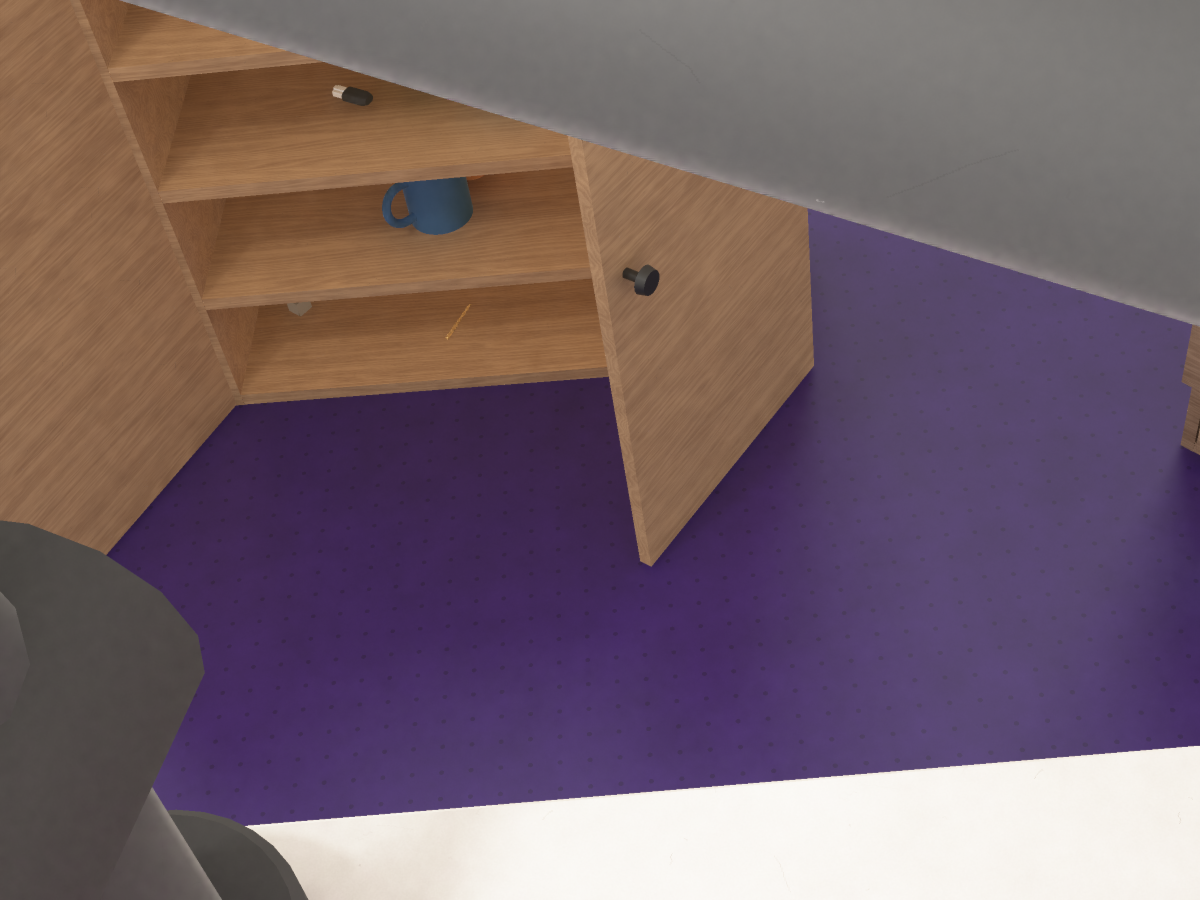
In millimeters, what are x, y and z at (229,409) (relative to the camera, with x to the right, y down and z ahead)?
(-434, -47, 2001)

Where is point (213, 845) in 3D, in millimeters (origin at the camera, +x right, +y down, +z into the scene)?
(-130, 133, 576)

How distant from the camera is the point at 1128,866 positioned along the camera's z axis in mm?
568

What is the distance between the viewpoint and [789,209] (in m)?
1.729

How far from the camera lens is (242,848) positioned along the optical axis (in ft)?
1.881

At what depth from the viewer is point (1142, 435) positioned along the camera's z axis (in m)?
1.816

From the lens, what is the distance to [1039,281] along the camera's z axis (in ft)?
6.518

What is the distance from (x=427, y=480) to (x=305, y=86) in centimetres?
45.1

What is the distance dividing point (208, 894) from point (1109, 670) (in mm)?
1259

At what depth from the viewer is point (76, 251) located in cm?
170.1

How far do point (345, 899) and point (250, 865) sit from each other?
0.042m

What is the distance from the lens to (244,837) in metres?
0.576

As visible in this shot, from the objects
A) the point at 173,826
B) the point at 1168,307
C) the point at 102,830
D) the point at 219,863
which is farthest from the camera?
the point at 219,863

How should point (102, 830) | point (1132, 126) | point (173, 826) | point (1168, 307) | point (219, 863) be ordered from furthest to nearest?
1. point (219, 863)
2. point (173, 826)
3. point (102, 830)
4. point (1168, 307)
5. point (1132, 126)

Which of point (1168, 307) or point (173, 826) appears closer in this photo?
point (1168, 307)

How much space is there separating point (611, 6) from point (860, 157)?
0.030 metres

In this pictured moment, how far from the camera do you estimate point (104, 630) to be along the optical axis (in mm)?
446

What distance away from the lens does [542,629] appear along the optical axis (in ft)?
5.723

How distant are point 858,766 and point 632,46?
148.3 centimetres

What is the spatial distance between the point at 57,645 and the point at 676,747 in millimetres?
1238

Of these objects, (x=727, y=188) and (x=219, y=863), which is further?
(x=727, y=188)

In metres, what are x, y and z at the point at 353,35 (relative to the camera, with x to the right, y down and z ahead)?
(-0.026, -0.044, 0.183)

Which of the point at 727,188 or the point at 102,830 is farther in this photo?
the point at 727,188
